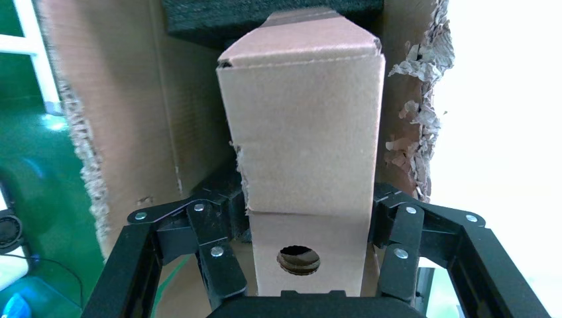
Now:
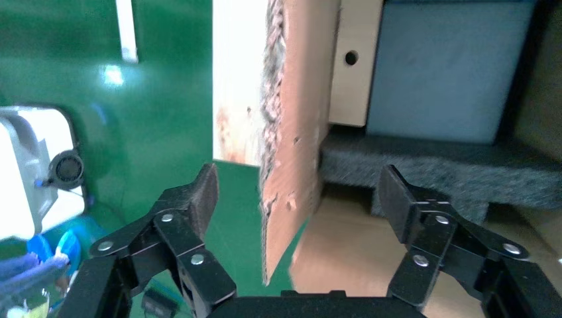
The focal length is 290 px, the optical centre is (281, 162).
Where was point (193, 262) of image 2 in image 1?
on the gripper
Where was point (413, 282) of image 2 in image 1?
on the gripper
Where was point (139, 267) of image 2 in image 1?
on the gripper
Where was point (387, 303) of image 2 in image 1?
on the gripper
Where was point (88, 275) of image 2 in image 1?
on the gripper
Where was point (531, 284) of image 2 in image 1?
on the gripper
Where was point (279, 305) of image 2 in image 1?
on the gripper
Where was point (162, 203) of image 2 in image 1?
on the gripper
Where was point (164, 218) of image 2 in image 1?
on the gripper
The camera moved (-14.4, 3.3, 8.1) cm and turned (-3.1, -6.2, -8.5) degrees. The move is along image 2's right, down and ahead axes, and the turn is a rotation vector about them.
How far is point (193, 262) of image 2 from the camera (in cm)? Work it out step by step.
In image 1: it moves with the camera, so can't triangulate
Depth by eye ≈ 9.0 cm
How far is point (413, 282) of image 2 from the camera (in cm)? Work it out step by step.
In image 1: it moves with the camera, so can't triangulate
Depth by eye ≈ 8.3 cm
